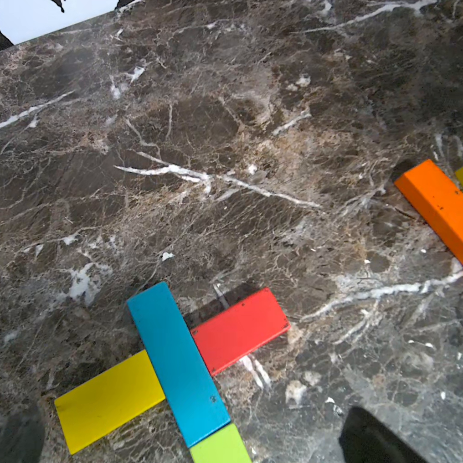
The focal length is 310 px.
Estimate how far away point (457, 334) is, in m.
0.21
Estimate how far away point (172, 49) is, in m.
0.30
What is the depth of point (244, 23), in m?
0.32
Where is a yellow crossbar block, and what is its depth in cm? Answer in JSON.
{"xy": [109, 399], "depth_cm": 18.2}
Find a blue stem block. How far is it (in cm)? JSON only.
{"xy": [177, 361], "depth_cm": 18.9}
